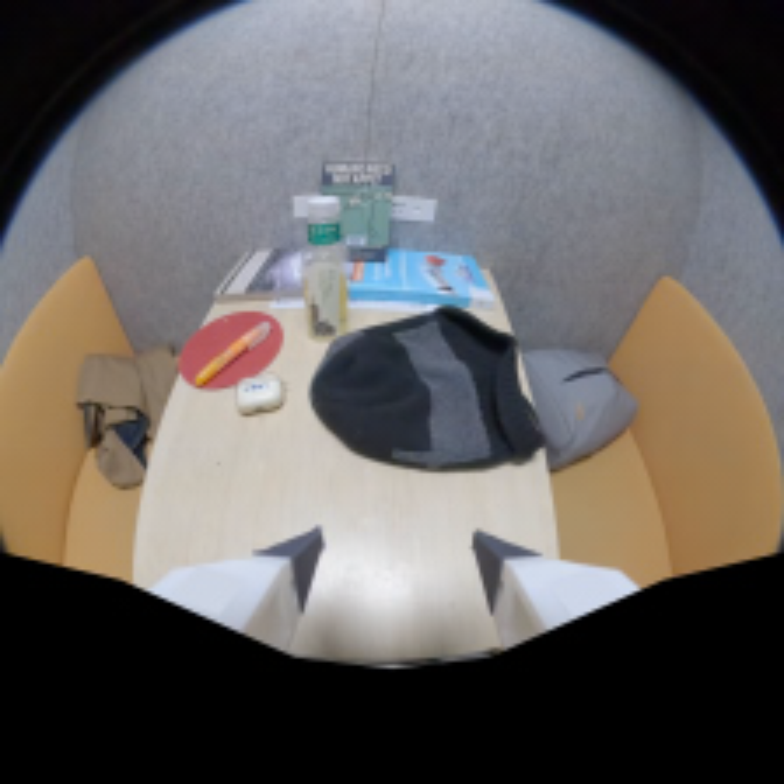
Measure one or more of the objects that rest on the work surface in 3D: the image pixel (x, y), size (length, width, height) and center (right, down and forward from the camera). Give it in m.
- white earbud case: [267, 390], [0.056, 0.042, 0.024], [-0.156, 0.004, 0.346] m
- black gray beanie: [439, 390], [0.241, 0.235, 0.052], [0.033, -0.021, 0.367] m

